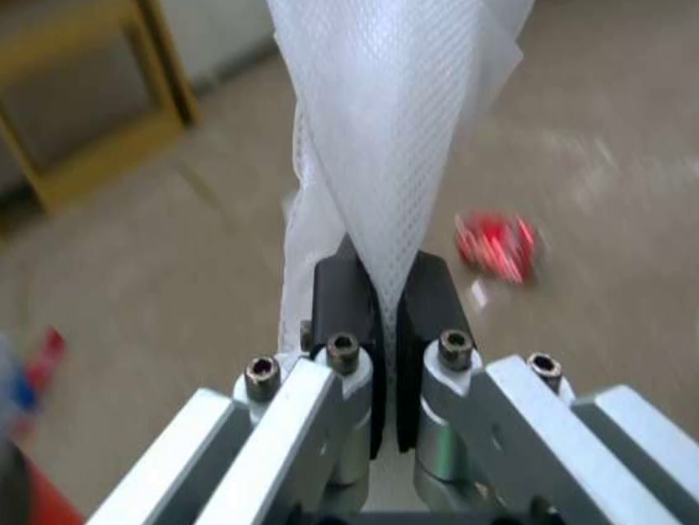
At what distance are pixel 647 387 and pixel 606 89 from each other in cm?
76.2

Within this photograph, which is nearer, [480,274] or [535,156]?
[480,274]

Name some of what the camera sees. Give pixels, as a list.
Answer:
- slipper [394,119]

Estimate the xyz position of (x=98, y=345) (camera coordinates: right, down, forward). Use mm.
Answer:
(-600, 149, 934)

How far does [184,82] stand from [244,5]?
2.350ft

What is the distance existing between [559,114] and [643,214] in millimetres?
390

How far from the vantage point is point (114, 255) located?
1245 mm

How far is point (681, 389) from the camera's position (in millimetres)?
510

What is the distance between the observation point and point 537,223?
0.79 m

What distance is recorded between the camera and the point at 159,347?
0.86 metres

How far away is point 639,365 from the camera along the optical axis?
1.787 ft

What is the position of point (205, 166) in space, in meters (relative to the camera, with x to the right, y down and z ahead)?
(-0.571, -0.286, 1.556)

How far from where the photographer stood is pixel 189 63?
2144mm

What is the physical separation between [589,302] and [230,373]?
24.31 inches

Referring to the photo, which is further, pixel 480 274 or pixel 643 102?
pixel 643 102

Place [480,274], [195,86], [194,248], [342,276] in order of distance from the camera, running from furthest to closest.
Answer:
[195,86], [194,248], [480,274], [342,276]

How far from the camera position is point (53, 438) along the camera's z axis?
76.5 cm

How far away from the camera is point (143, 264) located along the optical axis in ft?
3.78
